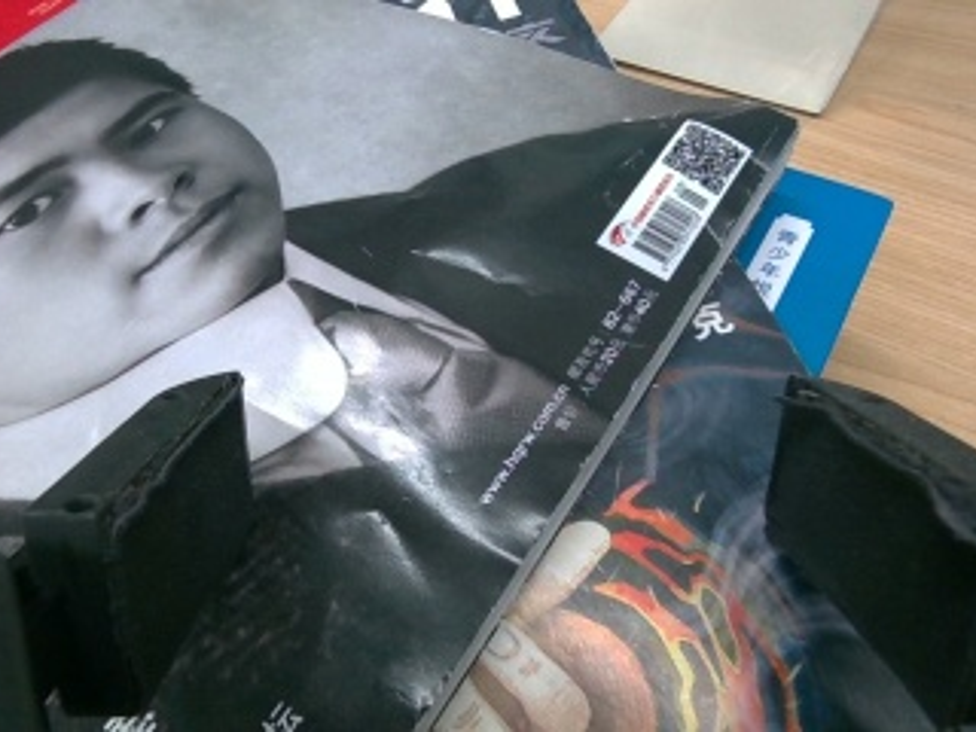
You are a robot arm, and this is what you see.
Input: Am I right that the white barcode label at (x=660, y=221) is wider than 3 cm? Return a boolean.
Output: false
Input: In terms of depth, which comes first from the camera: the white barcode label at (x=660, y=221) or the dark magazine at (x=202, y=193)?
Output: the white barcode label
